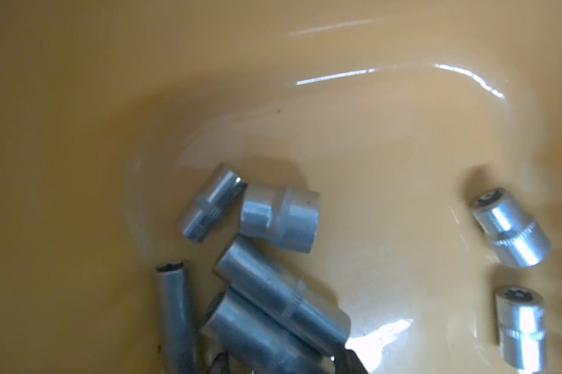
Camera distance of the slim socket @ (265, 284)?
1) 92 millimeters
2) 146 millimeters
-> 1
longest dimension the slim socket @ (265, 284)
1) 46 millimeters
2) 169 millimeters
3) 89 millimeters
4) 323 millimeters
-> 1
